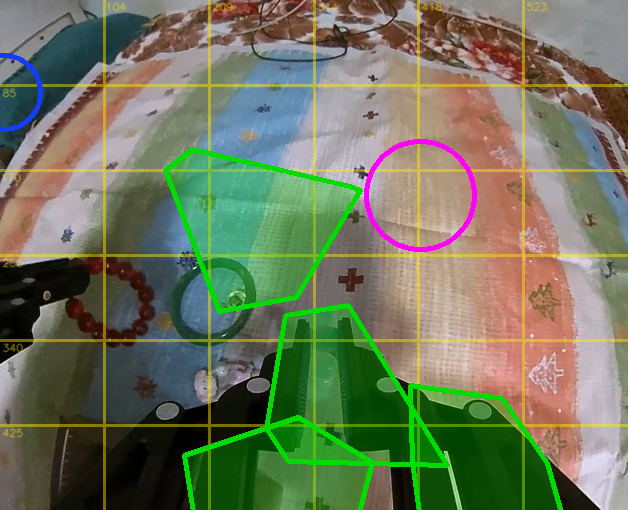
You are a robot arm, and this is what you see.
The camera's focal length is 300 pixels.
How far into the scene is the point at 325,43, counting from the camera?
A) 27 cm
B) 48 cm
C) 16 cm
B
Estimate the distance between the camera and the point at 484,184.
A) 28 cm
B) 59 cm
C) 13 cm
A
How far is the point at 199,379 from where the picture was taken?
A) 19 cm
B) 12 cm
A
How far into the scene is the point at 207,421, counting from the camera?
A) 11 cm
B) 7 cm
B
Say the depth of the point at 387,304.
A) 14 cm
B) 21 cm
B
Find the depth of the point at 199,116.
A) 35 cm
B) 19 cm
A
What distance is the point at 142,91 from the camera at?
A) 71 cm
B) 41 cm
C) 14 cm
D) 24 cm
B
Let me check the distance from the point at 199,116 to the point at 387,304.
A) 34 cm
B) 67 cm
A
